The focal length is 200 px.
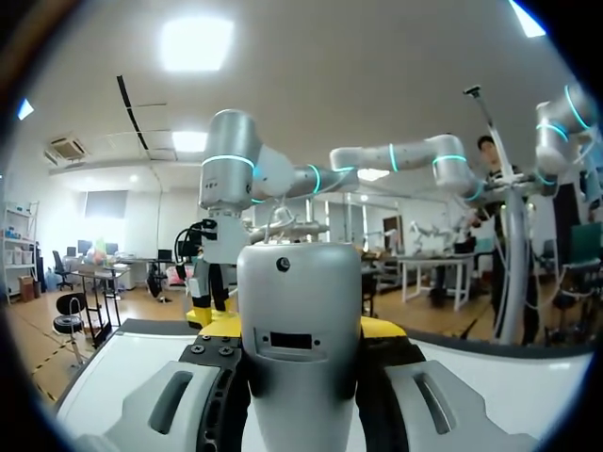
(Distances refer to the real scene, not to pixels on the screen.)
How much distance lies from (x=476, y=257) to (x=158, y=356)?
15.439ft

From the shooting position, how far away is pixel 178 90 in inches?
55.53

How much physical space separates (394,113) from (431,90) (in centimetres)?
64.2

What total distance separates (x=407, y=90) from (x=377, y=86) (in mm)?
363

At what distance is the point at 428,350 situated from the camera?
0.876ft

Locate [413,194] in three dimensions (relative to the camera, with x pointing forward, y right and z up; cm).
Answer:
(486.2, 293.1, 106.2)

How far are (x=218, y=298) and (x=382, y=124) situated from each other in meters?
2.868

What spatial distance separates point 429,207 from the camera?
425.8cm

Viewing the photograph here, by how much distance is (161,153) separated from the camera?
2.604 metres

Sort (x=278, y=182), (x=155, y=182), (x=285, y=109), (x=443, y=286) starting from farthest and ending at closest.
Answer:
(x=155, y=182) → (x=443, y=286) → (x=285, y=109) → (x=278, y=182)

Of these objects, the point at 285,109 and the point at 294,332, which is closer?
the point at 294,332

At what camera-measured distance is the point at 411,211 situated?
16.015ft

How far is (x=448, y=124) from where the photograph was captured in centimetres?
199.9

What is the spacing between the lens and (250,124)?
330mm

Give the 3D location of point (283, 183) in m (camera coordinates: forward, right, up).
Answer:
(0.436, -0.052, 0.112)

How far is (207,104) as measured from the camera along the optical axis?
177.9 centimetres

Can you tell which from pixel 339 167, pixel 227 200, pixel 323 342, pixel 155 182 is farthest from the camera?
pixel 155 182

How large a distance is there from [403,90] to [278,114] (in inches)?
61.41

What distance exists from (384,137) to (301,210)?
8.318 ft

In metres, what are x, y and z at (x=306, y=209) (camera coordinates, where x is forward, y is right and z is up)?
(4.665, 0.007, 0.552)

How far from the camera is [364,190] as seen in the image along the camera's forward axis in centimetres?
504.2

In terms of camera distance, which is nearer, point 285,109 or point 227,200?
point 227,200

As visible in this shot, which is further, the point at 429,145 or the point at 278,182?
the point at 429,145
